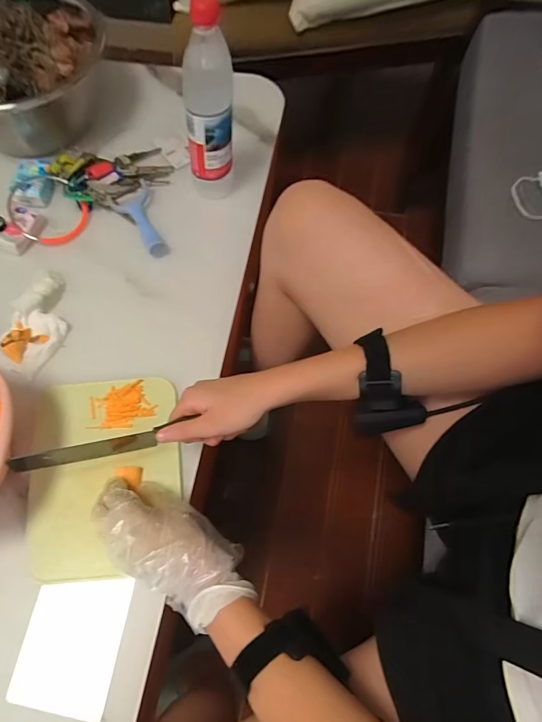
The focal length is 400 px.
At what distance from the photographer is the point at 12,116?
62.2cm

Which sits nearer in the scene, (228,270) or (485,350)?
(485,350)

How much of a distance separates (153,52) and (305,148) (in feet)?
2.488

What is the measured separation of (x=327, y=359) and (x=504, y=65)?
690 millimetres

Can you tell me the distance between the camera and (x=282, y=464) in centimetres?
82.2

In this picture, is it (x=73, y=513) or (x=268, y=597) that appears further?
(x=268, y=597)

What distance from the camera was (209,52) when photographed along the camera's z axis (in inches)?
22.07

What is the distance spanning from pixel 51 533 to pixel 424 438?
42.5cm

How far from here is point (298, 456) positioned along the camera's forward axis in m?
0.828

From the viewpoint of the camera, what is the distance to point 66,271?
1.927 feet

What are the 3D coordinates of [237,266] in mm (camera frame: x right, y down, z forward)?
(-61, -140, 669)

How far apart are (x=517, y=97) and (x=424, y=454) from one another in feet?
2.210

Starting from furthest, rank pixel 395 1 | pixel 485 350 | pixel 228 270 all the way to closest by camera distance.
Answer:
pixel 395 1 → pixel 228 270 → pixel 485 350

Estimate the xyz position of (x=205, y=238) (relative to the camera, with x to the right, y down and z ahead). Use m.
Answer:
(-0.110, -0.182, 0.659)

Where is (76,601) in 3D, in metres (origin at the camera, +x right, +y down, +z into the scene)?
(-0.223, 0.279, 0.384)

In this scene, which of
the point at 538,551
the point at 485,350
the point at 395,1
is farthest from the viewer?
the point at 395,1

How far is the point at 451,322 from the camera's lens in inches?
15.25

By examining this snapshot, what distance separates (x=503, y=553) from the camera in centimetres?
33.2

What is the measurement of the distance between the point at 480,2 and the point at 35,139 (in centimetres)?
86.6

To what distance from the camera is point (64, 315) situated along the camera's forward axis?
54.8 cm

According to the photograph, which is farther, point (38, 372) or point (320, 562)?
point (320, 562)

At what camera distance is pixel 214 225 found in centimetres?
67.0

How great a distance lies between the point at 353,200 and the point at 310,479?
20.87 inches
